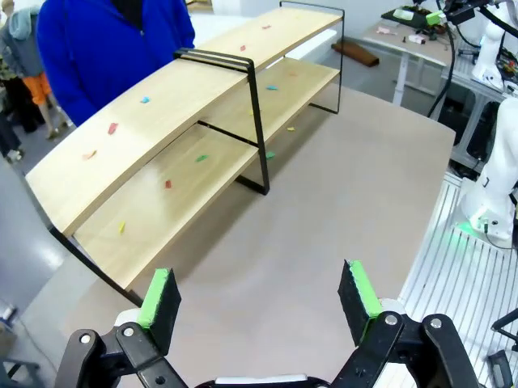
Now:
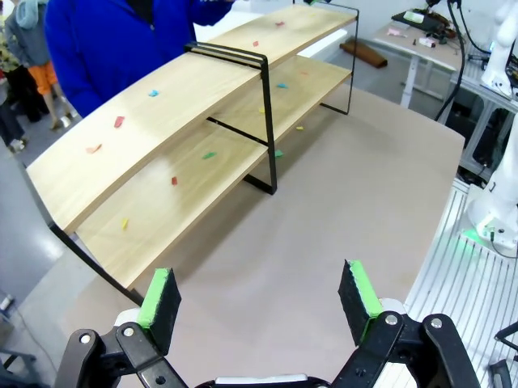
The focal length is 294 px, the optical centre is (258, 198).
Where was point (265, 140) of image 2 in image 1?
[256, 141]
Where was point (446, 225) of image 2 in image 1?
[439, 219]
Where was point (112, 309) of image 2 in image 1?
[111, 310]
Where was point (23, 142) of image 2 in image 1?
[20, 153]
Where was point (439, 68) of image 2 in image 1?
[431, 64]
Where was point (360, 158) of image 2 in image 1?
[351, 156]
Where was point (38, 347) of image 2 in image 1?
[42, 355]
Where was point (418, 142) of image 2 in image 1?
[409, 138]
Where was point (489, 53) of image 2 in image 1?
[479, 47]
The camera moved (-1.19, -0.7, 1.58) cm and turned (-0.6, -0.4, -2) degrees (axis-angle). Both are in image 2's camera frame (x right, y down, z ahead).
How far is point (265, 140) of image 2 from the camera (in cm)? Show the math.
In image 1: (256, 141)
Lens distortion: small
Corrected for the turn = (256, 141) rotated by (0.6, 0.4, 2) degrees = (260, 138)
Disparity in x = 260 - 265 = -5 px, too small to triangulate
Depth ≈ 62.2 cm
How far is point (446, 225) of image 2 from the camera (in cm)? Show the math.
In image 1: (439, 219)
Lens distortion: too large to triangulate
Depth ≈ 79.4 cm
